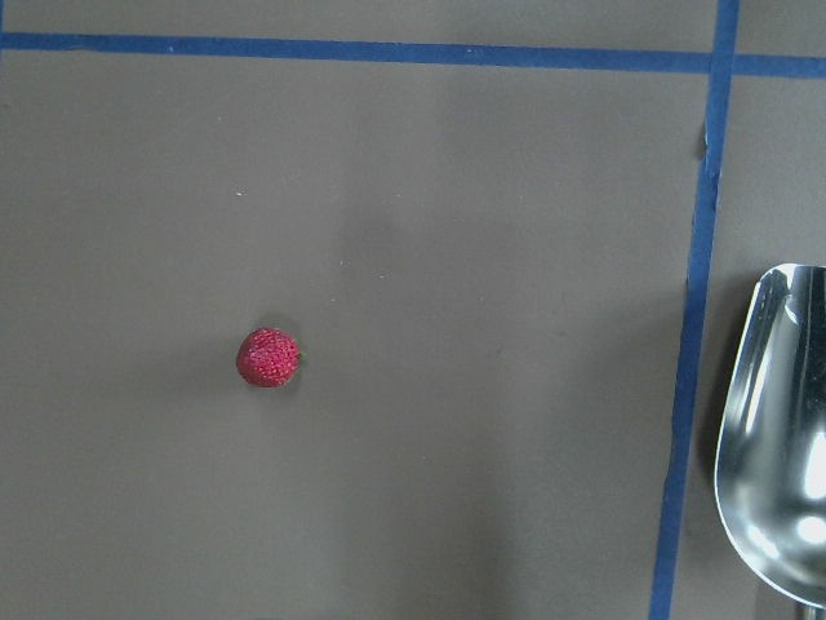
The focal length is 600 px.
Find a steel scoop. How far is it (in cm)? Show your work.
Pixel: (769, 470)
Edges: (770, 270), (770, 584)
Size in pixels = 584 - 270 = 314 px
Actual size ≈ 14.2 cm
Depth = focal length * actual size / size in pixels = 600 * 14.2 / 314 = 27.1 cm
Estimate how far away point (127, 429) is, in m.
0.34
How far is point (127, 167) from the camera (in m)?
0.33
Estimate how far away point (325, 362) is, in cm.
32.0
